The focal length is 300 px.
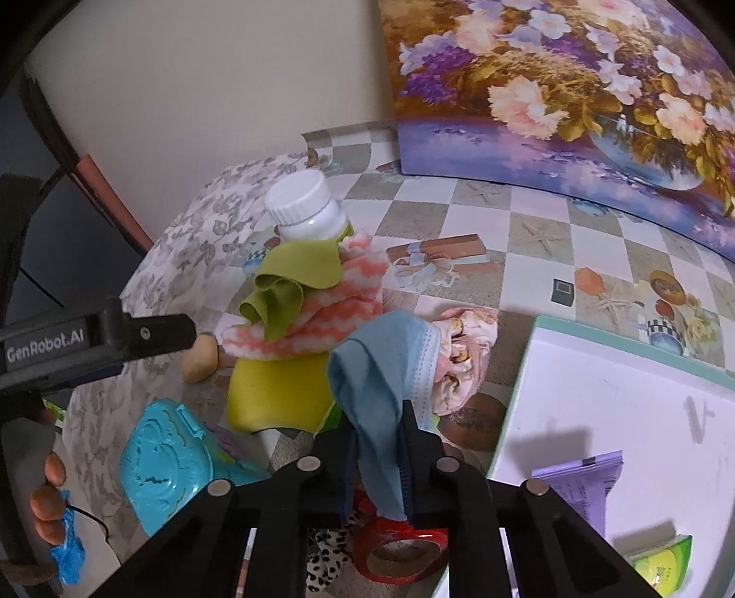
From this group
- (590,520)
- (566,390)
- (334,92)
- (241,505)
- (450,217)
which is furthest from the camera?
(334,92)

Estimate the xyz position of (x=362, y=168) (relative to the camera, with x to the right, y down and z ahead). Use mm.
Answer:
(-7, -190, 399)

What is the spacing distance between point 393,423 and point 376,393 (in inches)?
0.51

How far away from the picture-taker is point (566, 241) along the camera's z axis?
0.236 m

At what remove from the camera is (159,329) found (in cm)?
11.0

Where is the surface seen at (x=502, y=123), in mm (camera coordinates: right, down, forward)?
(146, -199, 260)

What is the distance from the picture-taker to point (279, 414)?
185 millimetres

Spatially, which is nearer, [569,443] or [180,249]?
[569,443]

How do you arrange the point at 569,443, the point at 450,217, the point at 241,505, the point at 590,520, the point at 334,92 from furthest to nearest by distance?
the point at 334,92 → the point at 450,217 → the point at 569,443 → the point at 590,520 → the point at 241,505

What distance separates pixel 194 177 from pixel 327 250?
0.766m

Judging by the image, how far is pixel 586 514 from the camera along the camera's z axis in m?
0.088

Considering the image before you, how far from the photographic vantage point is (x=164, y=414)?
14.0cm

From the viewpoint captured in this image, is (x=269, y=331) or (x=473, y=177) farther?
(x=473, y=177)

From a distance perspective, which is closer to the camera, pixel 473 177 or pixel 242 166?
pixel 473 177

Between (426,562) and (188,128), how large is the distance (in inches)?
34.71

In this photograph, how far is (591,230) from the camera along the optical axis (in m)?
0.236

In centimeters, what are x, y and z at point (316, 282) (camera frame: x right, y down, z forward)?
(-3.1, -1.0, 18.0)

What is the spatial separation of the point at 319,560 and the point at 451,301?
21.2 cm

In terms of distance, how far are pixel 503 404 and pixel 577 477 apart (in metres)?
0.076

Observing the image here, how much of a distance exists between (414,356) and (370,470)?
0.051m

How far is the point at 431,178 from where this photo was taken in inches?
13.46

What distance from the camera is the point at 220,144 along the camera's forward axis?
0.571 m

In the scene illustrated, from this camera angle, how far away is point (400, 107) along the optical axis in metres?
0.298
